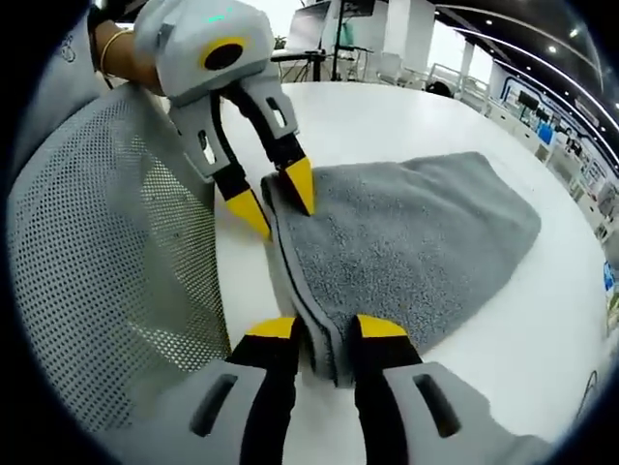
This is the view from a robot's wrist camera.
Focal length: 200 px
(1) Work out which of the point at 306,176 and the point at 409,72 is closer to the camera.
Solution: point at 306,176
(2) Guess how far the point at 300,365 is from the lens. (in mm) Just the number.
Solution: 108
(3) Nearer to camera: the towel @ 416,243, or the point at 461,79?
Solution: towel @ 416,243
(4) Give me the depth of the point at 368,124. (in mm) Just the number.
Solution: 338
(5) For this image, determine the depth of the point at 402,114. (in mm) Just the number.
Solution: 406
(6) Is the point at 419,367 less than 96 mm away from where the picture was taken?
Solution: yes
